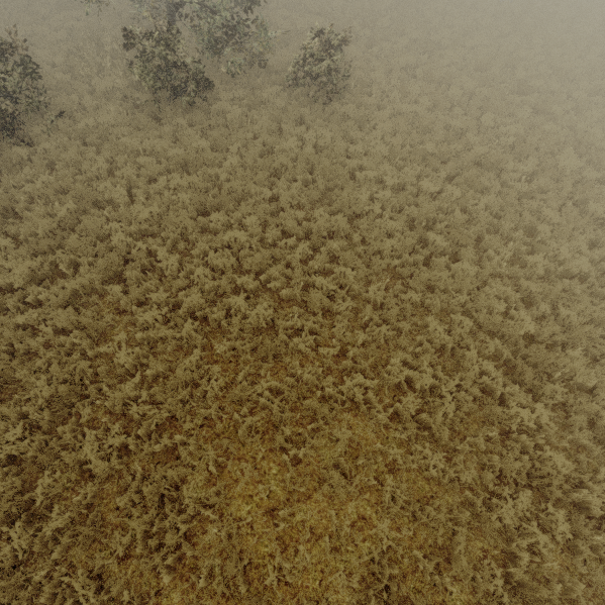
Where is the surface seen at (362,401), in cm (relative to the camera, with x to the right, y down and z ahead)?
(123, 207, 677)

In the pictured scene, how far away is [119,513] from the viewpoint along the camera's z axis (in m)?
5.62

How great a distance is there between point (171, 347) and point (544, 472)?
7.84 m

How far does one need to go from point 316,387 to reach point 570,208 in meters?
9.93

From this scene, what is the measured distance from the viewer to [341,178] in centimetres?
1069

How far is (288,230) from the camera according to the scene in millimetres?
9462

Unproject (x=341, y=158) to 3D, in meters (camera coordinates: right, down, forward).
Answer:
(1.35, -5.00, 11.30)

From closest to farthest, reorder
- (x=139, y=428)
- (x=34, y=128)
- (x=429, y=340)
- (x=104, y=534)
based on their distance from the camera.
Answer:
(x=104, y=534) → (x=139, y=428) → (x=429, y=340) → (x=34, y=128)

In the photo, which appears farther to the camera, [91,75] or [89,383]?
[91,75]

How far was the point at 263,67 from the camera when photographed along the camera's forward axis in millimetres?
13590

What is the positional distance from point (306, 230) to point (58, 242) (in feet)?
21.5

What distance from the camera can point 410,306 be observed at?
8.03m

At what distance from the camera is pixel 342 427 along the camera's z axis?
642cm

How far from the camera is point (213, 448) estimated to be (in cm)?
630

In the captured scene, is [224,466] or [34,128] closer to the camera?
[224,466]

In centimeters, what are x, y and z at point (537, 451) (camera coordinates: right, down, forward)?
(444, 283, 619)

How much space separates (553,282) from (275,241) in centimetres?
785

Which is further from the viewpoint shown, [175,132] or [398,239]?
[175,132]

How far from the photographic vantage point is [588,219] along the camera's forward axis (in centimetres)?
989

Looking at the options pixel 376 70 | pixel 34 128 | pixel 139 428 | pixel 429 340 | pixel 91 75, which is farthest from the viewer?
pixel 376 70

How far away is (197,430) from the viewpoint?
20.4 ft

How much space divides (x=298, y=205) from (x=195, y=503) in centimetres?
833

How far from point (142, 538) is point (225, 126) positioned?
13.0 meters
